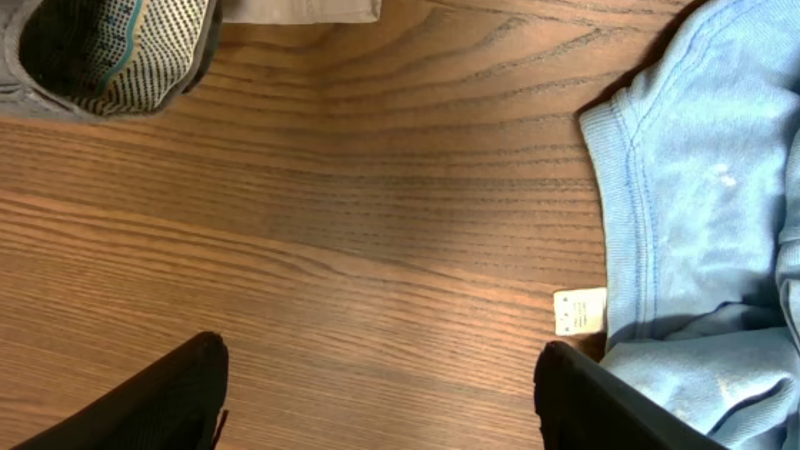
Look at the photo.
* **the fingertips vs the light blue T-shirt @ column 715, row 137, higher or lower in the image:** lower
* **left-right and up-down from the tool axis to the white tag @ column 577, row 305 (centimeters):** right by 9.6 and down by 7.8
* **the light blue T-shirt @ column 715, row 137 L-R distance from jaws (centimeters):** right by 13.7
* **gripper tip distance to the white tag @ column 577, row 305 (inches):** 6.6
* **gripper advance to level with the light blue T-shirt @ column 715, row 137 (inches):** 4.4
